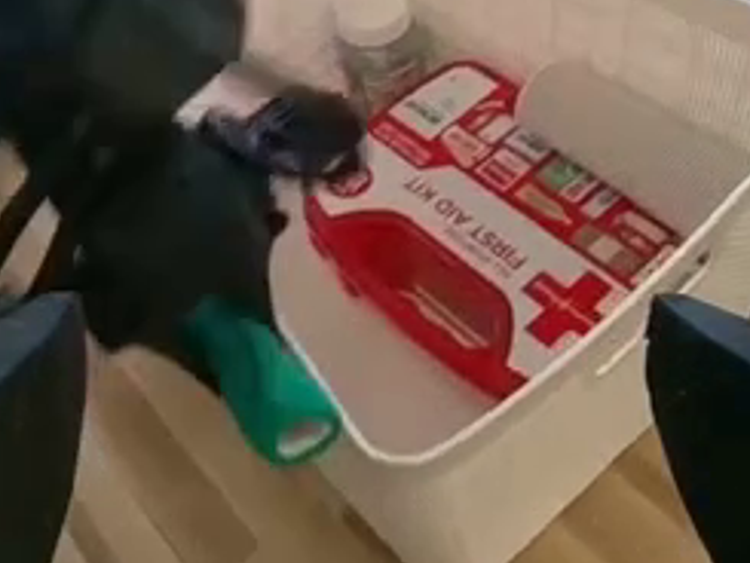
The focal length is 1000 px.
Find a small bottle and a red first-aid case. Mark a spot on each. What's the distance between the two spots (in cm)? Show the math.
Small bottle: pixel (381, 41), depth ~ 69.6 cm
Red first-aid case: pixel (497, 249), depth ~ 58.4 cm
Difference across the image ~ 14.7 cm
Depth difference = 69.6 - 58.4 = 11.2 cm
Straight-line distance = sqrt(difference across the image**2 + depth difference**2) = sqrt(14.7**2 + 11.2**2) = 18.5 cm
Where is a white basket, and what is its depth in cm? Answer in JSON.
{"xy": [708, 87], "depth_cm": 53.7}
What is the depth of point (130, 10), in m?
0.295
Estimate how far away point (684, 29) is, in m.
0.529
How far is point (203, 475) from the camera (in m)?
0.631
